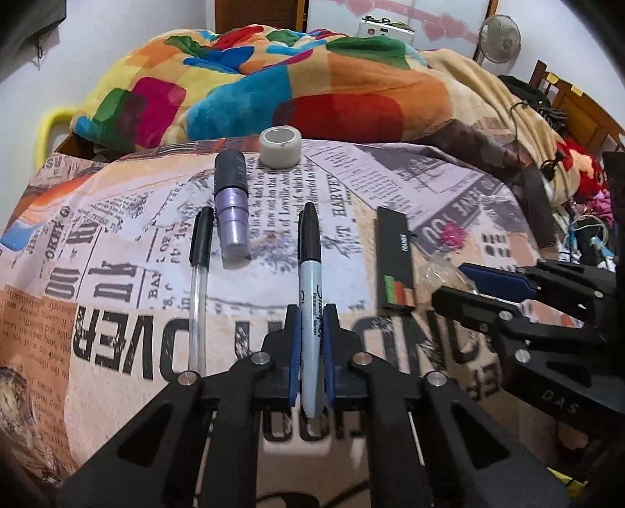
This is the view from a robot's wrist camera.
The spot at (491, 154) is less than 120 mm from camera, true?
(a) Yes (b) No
b
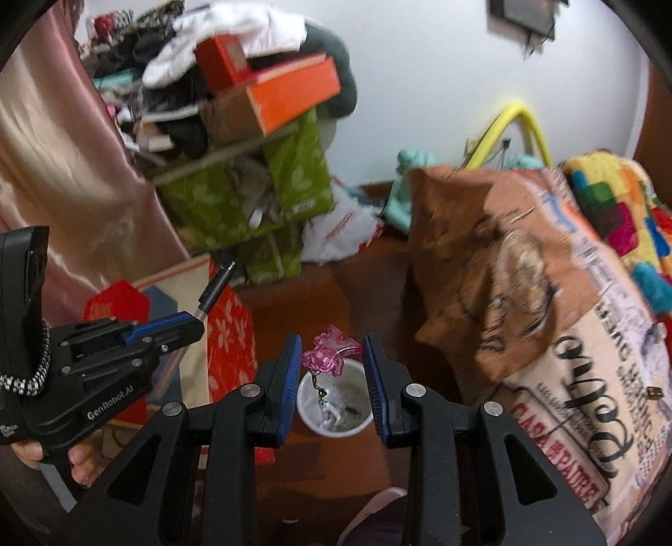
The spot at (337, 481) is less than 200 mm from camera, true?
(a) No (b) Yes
a
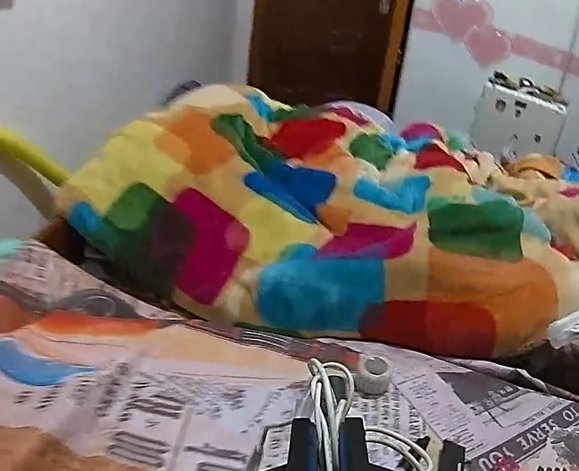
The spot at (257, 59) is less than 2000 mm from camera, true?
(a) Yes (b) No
b
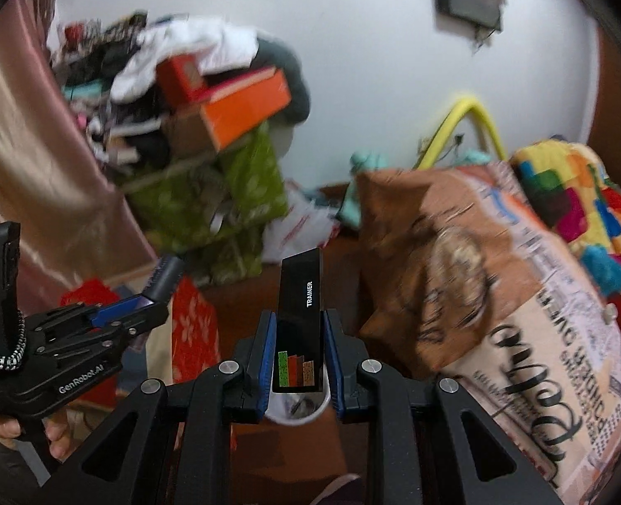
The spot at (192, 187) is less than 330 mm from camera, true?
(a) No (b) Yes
a
